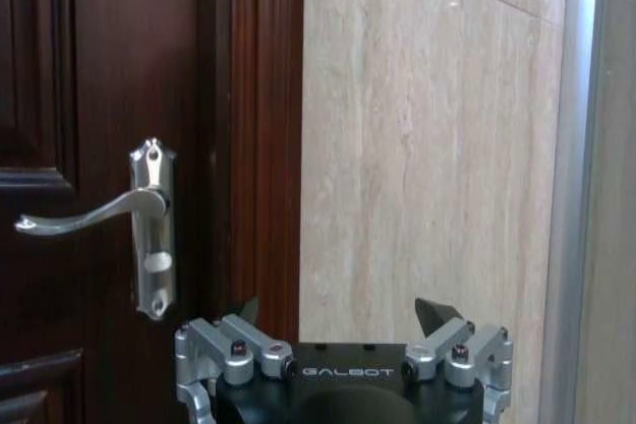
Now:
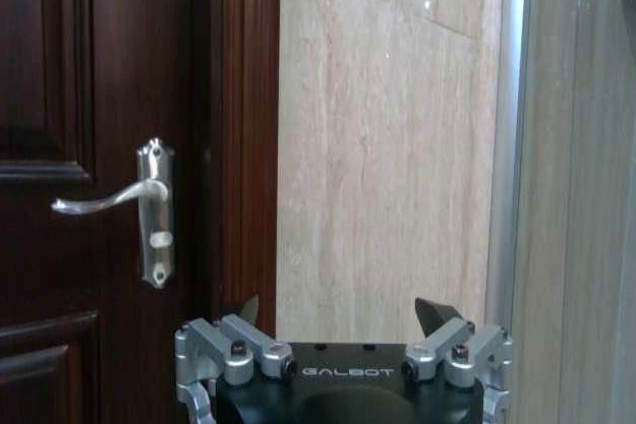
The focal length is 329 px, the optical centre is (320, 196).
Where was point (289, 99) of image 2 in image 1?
[315, 87]
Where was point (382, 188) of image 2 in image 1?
[427, 197]
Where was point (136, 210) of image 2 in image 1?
[129, 227]
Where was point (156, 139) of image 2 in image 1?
[153, 140]
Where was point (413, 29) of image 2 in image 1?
[465, 3]
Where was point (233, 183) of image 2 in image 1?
[245, 194]
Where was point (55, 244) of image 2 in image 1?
[29, 269]
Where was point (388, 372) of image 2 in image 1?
on the gripper
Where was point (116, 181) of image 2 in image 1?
[104, 191]
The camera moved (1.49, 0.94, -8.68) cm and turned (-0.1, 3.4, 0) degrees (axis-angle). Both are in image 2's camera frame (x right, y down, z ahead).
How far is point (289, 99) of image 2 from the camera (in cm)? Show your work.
In image 1: (315, 87)
Lens distortion: small, but non-square pixels can throw off triangulation
Estimated depth ≈ 42.5 cm
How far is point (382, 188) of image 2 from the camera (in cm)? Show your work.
In image 1: (427, 197)
Lens distortion: small
Corrected for the turn = (427, 197) rotated by (0.1, -3.4, 0) degrees = (406, 196)
Shift in x = 406 - 382 = 24 px
Pixels from centre = 406 - 320 = 86 px
Depth = (focal length · move right - pixels from centre · move ahead) / shift = (329 · 1.49 - 86 · (-8.68)) / 24 = (490.21 - (-746.48)) / 24 = 1236.69 / 24 = 51.5 cm
